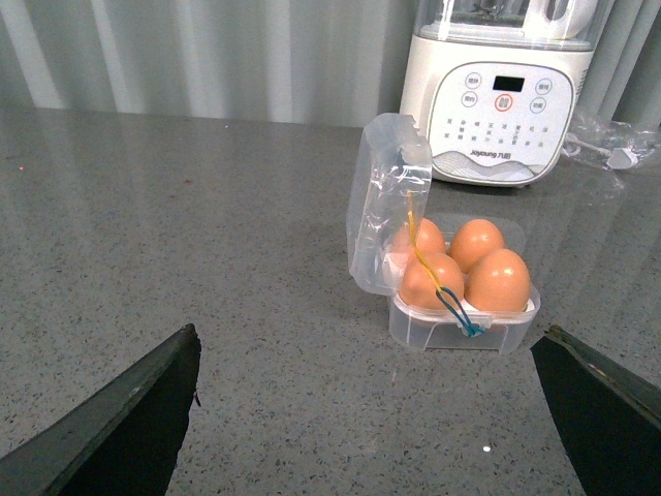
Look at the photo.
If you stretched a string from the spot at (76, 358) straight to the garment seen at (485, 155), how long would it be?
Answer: not found
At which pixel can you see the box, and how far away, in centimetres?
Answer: (455, 333), 26.9 cm
